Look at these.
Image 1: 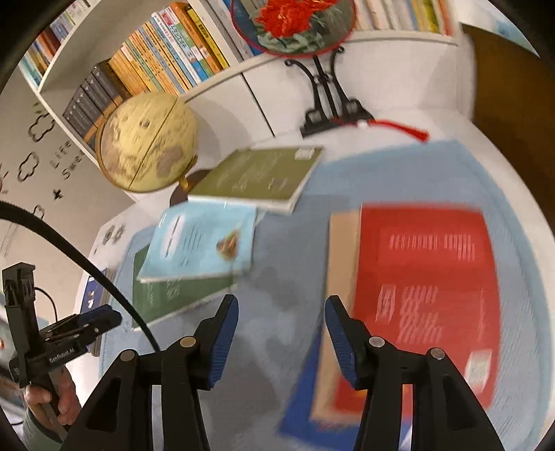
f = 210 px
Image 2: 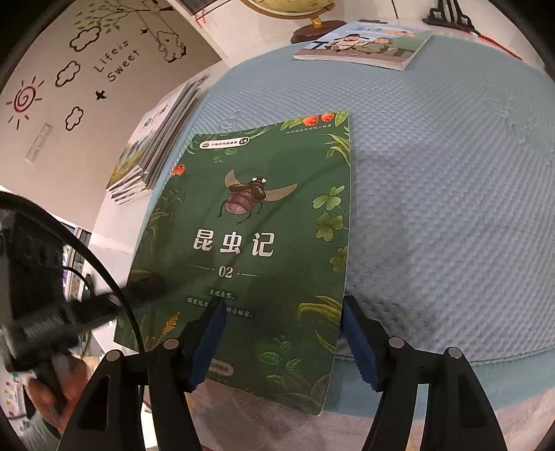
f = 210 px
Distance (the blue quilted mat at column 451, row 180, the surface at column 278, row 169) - 123 millimetres
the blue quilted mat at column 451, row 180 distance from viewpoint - 96 millimetres
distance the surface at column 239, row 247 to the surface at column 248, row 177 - 59 millimetres
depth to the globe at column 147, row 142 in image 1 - 250 millimetres
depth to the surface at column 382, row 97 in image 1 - 344 millimetres
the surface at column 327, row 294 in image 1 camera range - 218 millimetres
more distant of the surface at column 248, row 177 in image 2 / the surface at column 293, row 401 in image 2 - the surface at column 248, row 177 in image 2
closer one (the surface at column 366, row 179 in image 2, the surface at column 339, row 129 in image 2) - the surface at column 366, row 179 in image 2
